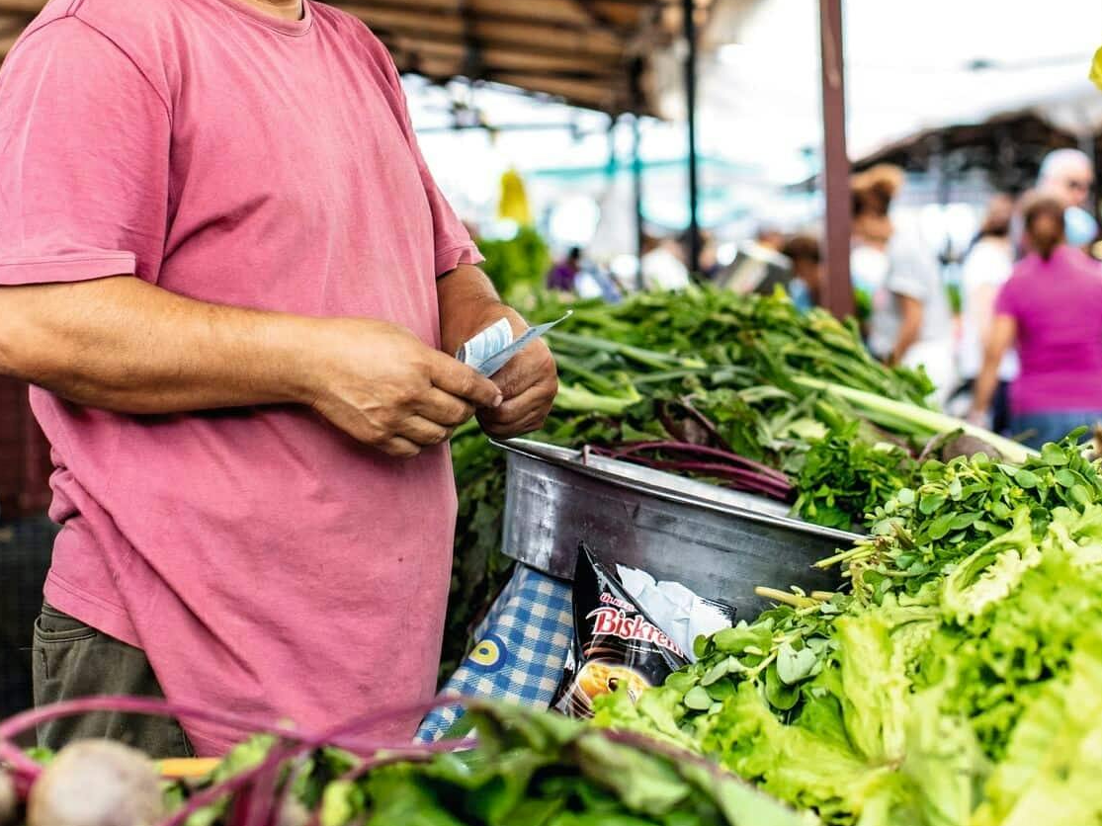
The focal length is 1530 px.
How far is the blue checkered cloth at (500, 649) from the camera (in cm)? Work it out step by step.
Endpoints: (534, 569), (431, 741)
Actual span ≈ 30.1 cm
Span in the image = sqrt((534 - 431)^2 + (741 - 569)^2) = 200 px
Distance = focal length * actual span / span in the image = 1530 * 30.1 / 200 = 230.3 cm
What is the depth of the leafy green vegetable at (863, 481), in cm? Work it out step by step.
Endpoints: (809, 446), (911, 482)
Actual span ≈ 15.8 cm
Span in the image = sqrt((911 - 809)^2 + (482 - 446)^2) = 108 px
Distance = focal length * actual span / span in the image = 1530 * 15.8 / 108 = 223.8 cm
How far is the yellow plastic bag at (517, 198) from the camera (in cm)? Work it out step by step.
Endpoints: (507, 168), (520, 229)
Actual span ≈ 41.0 cm
Span in the image = sqrt((520 - 507)^2 + (229 - 168)^2) = 62 px
Distance = focal length * actual span / span in the image = 1530 * 41.0 / 62 = 1011.8 cm
